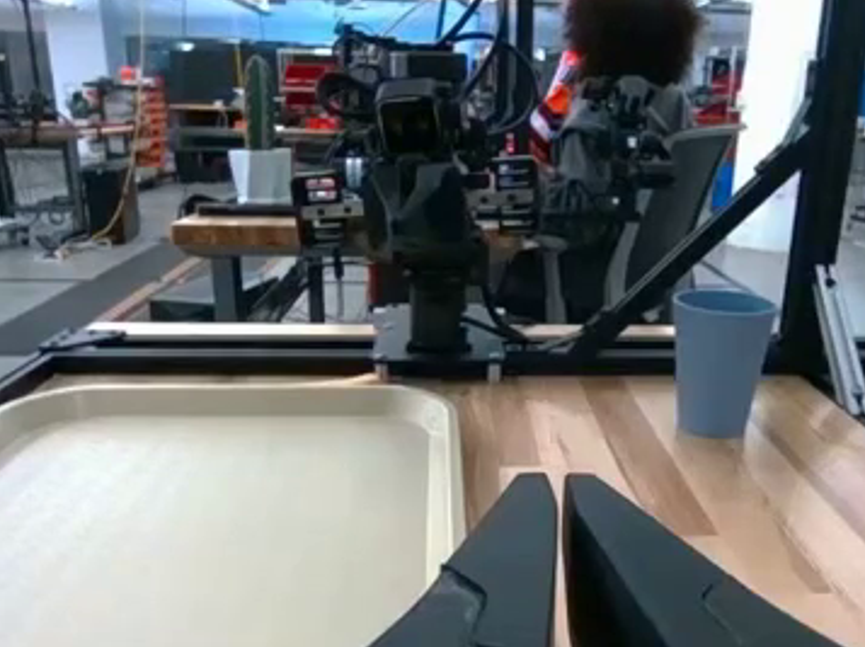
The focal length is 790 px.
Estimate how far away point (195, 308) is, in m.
2.50
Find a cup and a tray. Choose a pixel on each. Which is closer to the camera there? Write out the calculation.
Cup: pixel (723, 318), depth ~ 60.4 cm
Tray: pixel (146, 524), depth ~ 48.3 cm
Compare the depths: 48.3 < 60.4
Closer to the camera: tray
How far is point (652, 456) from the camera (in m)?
0.60
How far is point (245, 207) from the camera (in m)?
1.89
